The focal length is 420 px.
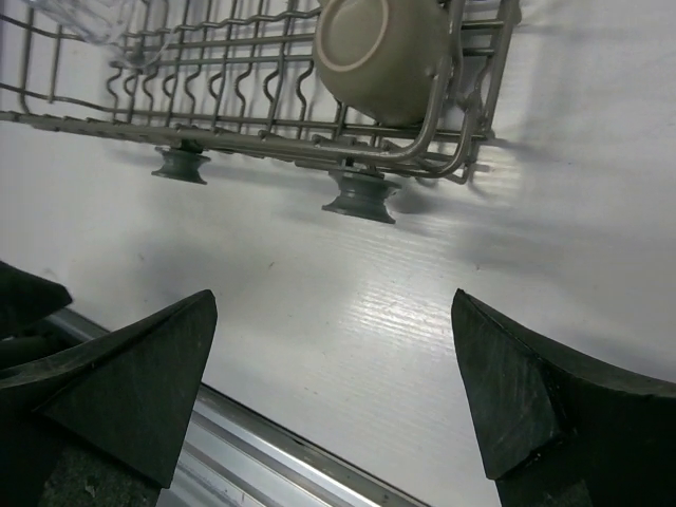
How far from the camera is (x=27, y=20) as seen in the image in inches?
20.34

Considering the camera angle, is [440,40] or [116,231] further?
[116,231]

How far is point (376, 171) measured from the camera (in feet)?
0.515

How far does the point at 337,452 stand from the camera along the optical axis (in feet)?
0.873

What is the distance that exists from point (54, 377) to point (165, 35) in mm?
373

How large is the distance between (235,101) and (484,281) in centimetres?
22.6

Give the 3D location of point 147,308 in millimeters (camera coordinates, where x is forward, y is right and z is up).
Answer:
(382, -184, -53)

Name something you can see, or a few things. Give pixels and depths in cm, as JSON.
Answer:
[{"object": "mug", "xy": [382, 53], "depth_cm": 18.0}]

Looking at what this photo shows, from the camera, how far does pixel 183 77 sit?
34.9 centimetres

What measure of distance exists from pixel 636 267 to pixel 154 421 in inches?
7.69

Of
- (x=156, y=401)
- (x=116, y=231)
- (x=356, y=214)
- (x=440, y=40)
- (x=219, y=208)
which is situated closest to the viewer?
(x=156, y=401)

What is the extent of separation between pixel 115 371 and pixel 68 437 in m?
0.016

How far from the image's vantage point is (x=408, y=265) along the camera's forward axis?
9.45 inches

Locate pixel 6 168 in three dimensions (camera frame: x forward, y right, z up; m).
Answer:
(0.570, -0.471, 0.115)

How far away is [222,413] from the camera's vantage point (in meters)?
0.324

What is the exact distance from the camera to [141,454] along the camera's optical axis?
3.86 inches

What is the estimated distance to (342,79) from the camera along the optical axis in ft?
0.636

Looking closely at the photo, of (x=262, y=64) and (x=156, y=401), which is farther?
(x=262, y=64)
